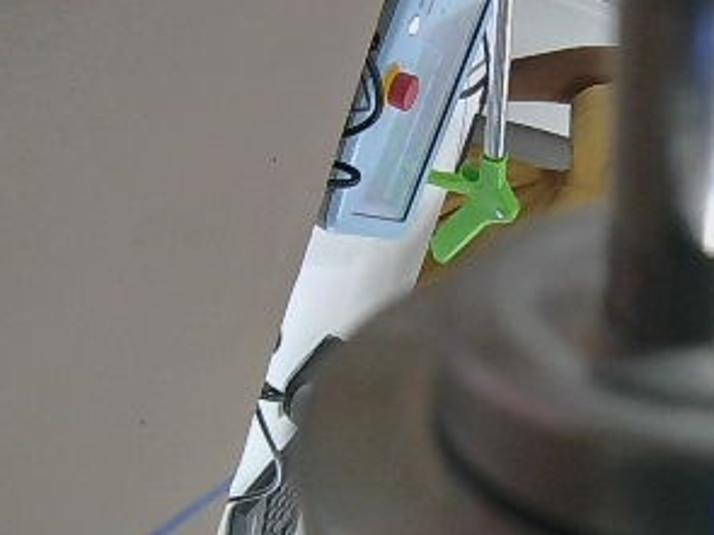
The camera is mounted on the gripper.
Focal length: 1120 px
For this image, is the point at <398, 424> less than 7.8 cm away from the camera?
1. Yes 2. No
2
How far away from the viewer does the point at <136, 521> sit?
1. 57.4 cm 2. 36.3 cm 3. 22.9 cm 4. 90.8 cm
1
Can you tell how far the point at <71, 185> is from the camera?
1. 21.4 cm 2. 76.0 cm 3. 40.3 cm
3
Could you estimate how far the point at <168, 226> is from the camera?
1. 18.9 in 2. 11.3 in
1
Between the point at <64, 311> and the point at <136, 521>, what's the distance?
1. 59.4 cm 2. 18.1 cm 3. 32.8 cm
2
